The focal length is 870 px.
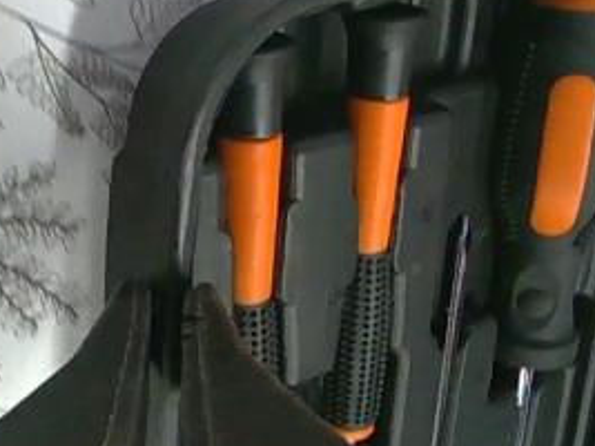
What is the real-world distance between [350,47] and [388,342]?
6.6 cm

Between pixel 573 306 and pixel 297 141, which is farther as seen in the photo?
pixel 573 306

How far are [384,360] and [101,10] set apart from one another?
97 millimetres

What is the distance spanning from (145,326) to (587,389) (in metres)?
0.166

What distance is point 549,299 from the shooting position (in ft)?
0.717

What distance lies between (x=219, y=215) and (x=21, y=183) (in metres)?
0.036

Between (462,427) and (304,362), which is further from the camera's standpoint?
(462,427)

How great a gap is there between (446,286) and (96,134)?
0.296ft

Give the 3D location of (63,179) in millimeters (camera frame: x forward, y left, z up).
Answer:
(155, 43, 8)

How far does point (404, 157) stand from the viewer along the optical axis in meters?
0.178

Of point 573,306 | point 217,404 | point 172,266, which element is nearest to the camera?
point 217,404

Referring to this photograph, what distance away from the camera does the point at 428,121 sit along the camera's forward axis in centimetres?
17.9

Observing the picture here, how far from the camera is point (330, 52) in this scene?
16.9 centimetres

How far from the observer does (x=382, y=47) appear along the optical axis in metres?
0.164

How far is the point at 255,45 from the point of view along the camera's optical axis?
0.139m

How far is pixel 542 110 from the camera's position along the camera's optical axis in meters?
0.199

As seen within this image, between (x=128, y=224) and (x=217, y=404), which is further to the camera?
(x=128, y=224)

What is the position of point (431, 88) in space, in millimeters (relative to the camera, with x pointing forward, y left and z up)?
(185, -27, 28)

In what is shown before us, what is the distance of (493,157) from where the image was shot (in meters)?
0.206

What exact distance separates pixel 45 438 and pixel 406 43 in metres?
0.110

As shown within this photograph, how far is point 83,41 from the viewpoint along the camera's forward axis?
0.489ft

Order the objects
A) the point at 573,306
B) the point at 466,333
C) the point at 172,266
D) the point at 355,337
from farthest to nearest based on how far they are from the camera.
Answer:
the point at 573,306
the point at 466,333
the point at 355,337
the point at 172,266

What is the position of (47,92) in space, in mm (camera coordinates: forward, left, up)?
(148, 44, 23)
